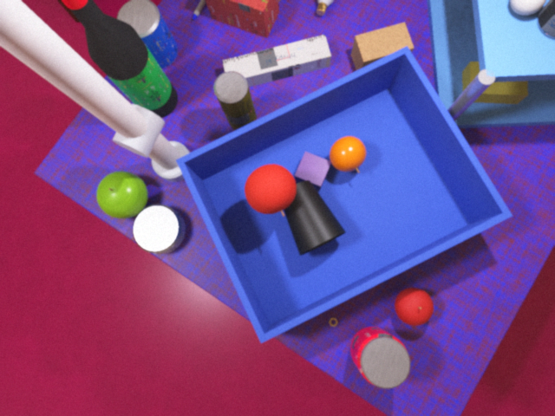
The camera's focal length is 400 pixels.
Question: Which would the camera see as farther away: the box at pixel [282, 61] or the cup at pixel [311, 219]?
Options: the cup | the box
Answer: the box

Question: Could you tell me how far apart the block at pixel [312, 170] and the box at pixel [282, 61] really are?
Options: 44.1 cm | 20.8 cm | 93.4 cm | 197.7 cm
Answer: 20.8 cm

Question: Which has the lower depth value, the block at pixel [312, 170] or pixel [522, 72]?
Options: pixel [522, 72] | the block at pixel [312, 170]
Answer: pixel [522, 72]

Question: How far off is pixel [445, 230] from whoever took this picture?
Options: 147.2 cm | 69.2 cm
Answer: 69.2 cm

